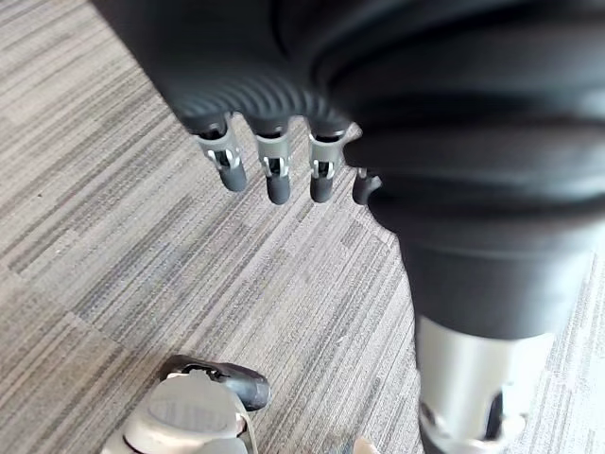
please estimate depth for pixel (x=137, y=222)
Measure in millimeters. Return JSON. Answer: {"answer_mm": 549}
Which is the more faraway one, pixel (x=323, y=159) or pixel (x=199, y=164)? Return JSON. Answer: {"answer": "pixel (x=199, y=164)"}
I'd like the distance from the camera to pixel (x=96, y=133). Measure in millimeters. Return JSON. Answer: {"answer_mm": 571}
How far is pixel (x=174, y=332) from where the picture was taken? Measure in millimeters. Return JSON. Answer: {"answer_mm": 521}
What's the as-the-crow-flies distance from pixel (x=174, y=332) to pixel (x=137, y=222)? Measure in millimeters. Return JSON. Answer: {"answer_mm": 219}
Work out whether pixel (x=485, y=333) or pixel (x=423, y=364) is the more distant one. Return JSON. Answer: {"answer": "pixel (x=423, y=364)"}
